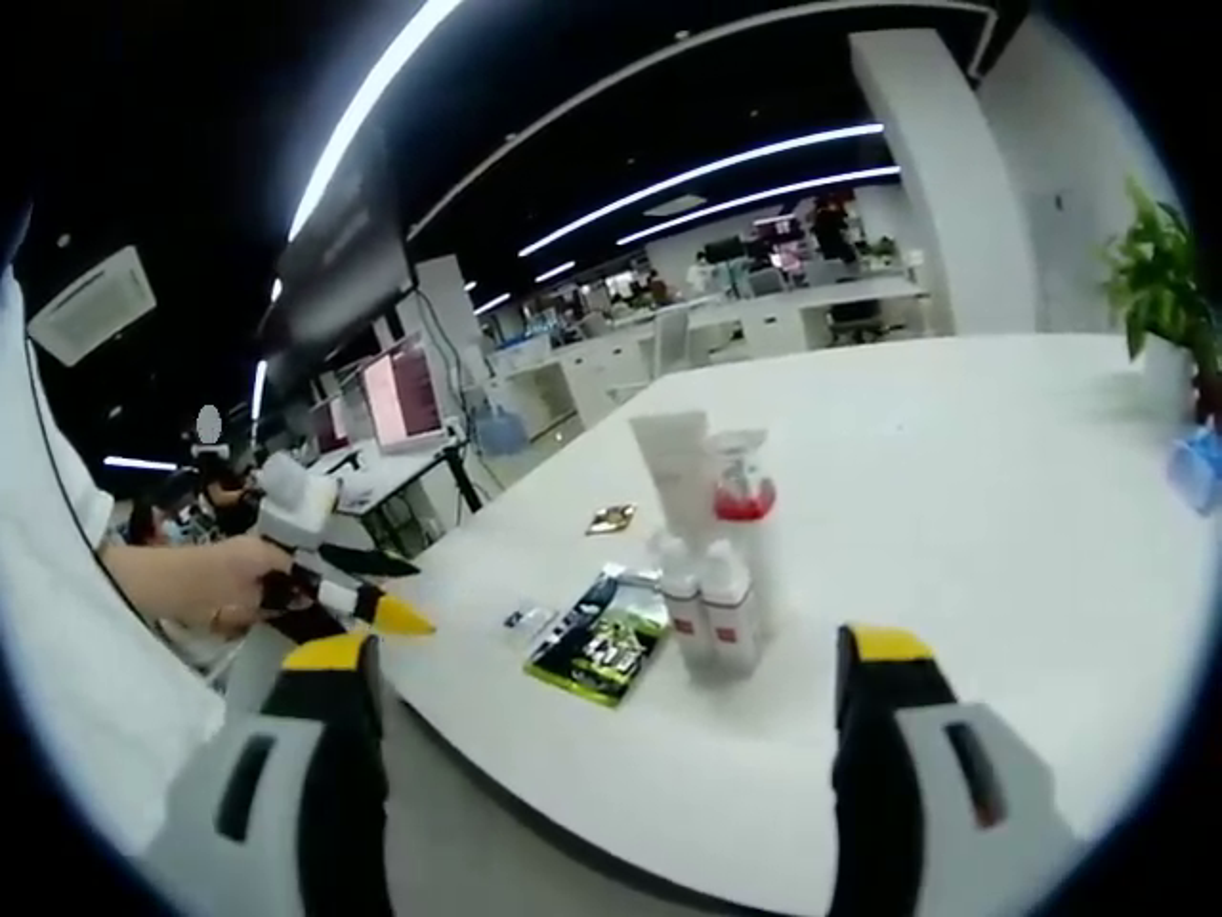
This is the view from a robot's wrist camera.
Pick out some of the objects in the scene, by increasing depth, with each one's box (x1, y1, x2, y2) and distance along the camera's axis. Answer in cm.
- small white bottle: [699, 539, 760, 676], 23.0 cm
- small white bottle: [655, 533, 714, 671], 24.7 cm
- white squeeze tube: [630, 411, 716, 550], 27.5 cm
- small gold packet: [586, 504, 636, 535], 55.5 cm
- computer monitor: [361, 331, 447, 453], 82.3 cm
- computer monitor: [311, 395, 351, 455], 141.3 cm
- office chair: [607, 308, 691, 405], 208.4 cm
- office chair: [829, 300, 905, 346], 258.8 cm
- office chair: [806, 256, 853, 288], 313.0 cm
- office chair: [748, 267, 787, 298], 370.8 cm
- blue plastic object: [475, 407, 529, 457], 371.3 cm
- computer monitor: [705, 237, 747, 264], 456.2 cm

